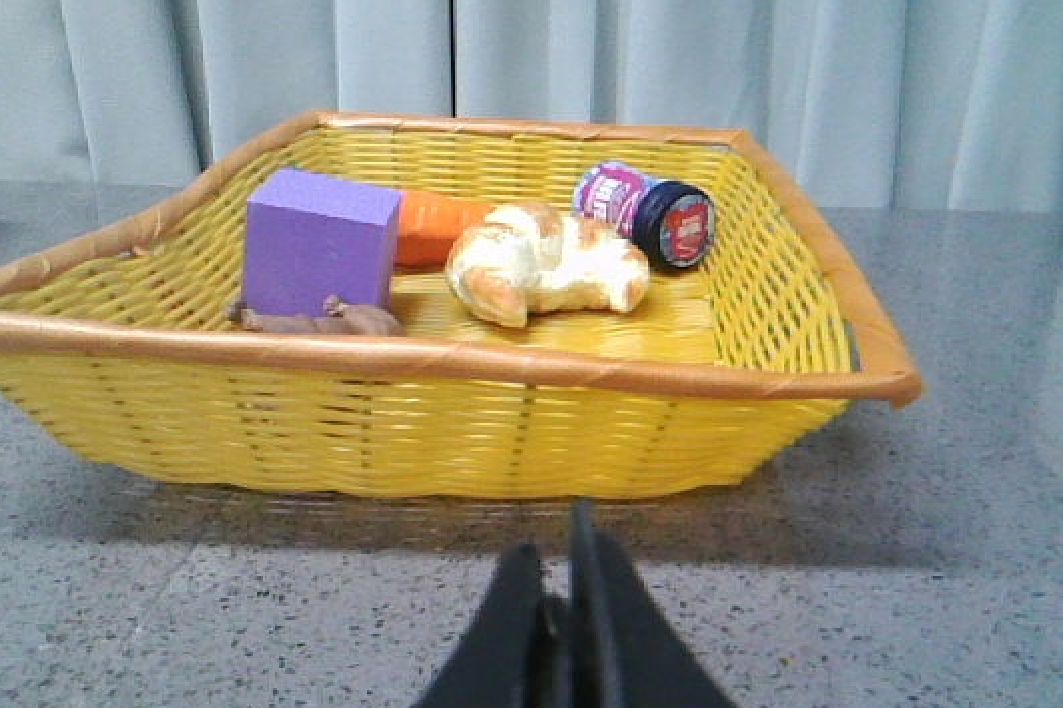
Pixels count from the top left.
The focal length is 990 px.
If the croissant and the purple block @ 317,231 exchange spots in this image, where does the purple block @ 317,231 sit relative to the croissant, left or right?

right

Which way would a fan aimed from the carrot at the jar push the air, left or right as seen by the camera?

right

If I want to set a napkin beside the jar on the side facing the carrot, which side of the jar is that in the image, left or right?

left

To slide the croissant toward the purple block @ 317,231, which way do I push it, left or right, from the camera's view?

left

